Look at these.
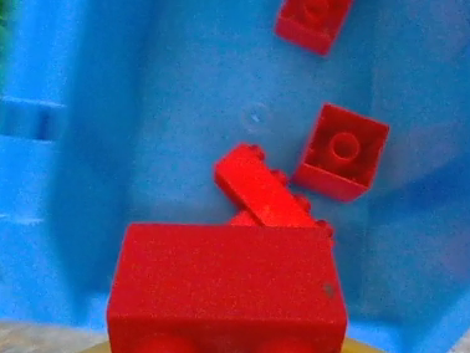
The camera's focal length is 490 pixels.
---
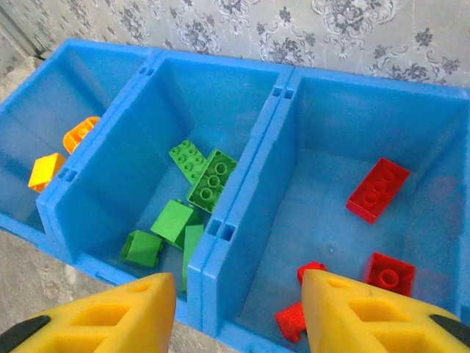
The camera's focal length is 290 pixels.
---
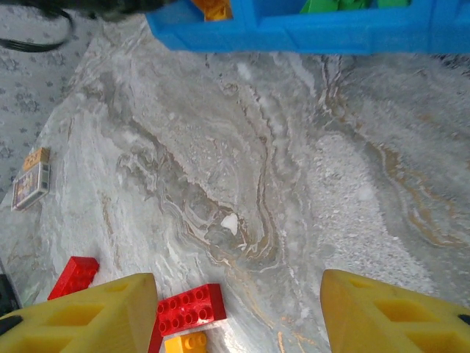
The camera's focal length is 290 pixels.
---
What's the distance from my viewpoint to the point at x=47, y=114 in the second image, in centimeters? 36.3 centimetres
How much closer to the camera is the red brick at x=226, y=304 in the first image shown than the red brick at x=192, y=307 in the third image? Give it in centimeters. 19.7 centimetres
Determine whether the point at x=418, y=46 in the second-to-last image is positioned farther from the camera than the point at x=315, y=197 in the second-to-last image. No
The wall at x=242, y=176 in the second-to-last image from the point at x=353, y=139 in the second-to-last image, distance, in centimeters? 14.8 centimetres
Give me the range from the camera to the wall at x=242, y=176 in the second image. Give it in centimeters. 21.7 centimetres
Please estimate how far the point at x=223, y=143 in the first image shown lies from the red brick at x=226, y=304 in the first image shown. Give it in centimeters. 20.1 centimetres
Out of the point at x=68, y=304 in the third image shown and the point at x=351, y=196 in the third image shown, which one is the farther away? The point at x=351, y=196 in the third image shown
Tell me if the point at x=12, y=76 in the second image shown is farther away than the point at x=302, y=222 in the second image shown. Yes
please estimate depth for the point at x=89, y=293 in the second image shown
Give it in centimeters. 30.9 centimetres
